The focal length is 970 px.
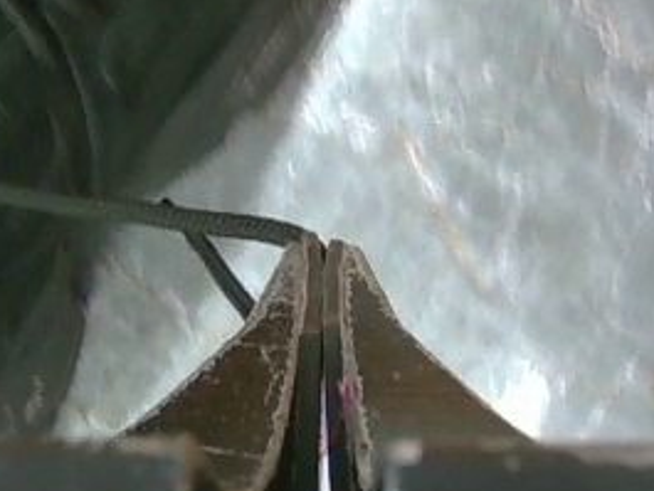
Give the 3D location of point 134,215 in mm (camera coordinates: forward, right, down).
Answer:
(278, -55, -9)

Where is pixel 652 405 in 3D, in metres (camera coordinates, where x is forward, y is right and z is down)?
(0.272, 0.090, 0.044)

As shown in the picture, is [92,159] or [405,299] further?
[405,299]

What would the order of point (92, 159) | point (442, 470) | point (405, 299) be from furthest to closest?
1. point (405, 299)
2. point (92, 159)
3. point (442, 470)

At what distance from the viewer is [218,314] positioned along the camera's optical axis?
1.016ft

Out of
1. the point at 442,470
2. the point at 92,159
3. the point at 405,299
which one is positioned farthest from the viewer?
the point at 405,299

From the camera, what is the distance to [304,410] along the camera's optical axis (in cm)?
9.0

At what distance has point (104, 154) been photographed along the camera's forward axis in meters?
0.245

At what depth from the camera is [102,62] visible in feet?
0.748

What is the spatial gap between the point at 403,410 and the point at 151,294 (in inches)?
9.35

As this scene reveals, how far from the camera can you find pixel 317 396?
0.312 ft

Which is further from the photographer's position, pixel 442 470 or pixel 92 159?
pixel 92 159

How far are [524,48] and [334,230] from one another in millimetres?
78

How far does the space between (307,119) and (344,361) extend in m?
0.196

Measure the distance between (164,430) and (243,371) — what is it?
1.6 cm

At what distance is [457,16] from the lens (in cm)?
27.1

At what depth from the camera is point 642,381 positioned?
0.272 m

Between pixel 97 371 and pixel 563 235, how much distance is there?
159 mm

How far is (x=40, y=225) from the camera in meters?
0.244

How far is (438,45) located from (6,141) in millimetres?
123

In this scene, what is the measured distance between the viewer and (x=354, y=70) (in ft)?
0.930

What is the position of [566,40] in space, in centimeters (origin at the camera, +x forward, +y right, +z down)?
(26.3, 6.7, -5.7)
